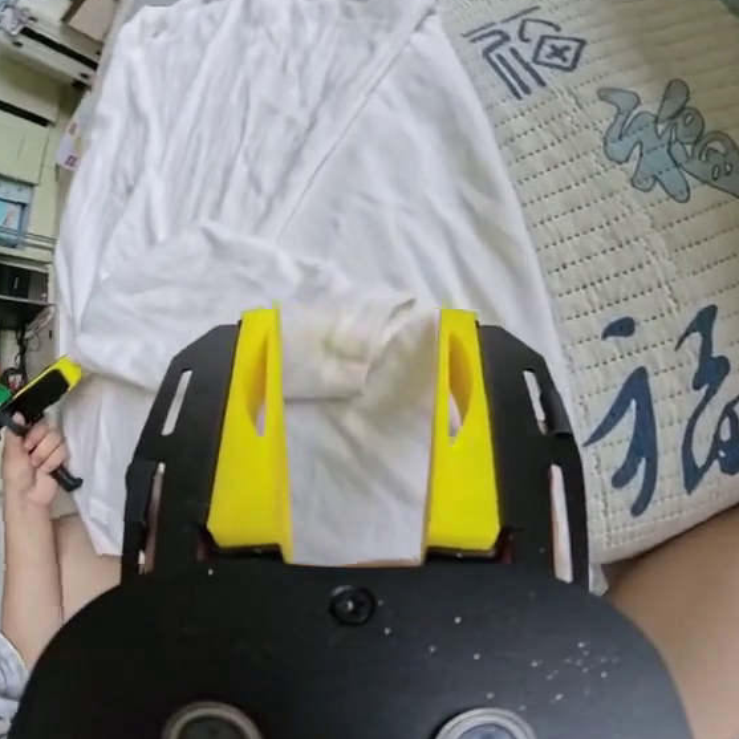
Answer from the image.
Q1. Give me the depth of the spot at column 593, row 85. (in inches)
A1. 7.0

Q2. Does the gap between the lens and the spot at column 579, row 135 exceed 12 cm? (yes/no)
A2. Yes.

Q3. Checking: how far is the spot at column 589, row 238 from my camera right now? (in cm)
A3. 19.8

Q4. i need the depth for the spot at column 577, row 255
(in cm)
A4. 20.3

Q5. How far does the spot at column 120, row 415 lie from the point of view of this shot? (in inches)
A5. 13.1

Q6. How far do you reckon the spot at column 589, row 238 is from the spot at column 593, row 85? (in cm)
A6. 11.2

